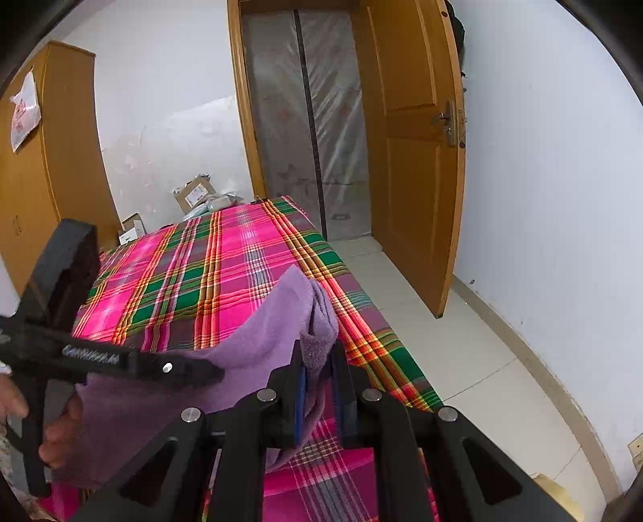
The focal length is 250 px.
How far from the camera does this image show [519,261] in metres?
0.79

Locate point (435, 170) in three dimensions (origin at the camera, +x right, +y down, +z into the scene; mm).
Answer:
(489, -470, 883)

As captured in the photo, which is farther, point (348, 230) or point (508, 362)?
point (348, 230)

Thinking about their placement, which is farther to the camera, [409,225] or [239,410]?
[409,225]

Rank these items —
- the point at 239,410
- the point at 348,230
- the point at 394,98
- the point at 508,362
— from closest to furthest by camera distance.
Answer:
the point at 239,410 < the point at 508,362 < the point at 394,98 < the point at 348,230

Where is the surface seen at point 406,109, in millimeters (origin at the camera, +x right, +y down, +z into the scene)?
(420, -840, 925)

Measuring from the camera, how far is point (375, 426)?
0.214 feet

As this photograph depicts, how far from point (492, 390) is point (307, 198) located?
1.66m

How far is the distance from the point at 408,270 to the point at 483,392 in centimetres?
83.6

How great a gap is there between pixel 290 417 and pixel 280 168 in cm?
174.0

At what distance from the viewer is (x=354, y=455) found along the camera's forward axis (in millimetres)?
129

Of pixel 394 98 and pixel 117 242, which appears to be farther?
pixel 117 242

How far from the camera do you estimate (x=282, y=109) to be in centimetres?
134.9

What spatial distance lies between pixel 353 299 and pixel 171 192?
1467mm

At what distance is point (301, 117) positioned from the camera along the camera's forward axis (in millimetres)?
1409

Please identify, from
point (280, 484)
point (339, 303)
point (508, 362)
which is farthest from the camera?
point (508, 362)

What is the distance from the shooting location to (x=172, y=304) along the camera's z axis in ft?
0.97

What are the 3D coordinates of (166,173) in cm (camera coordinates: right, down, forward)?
(-91.7, -65.2, 117.0)

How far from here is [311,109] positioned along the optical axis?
1.39m

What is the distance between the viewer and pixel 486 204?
2.983 ft

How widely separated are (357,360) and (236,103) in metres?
1.46

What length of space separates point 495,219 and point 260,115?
151.5 centimetres

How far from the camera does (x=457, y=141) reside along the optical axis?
0.68 meters
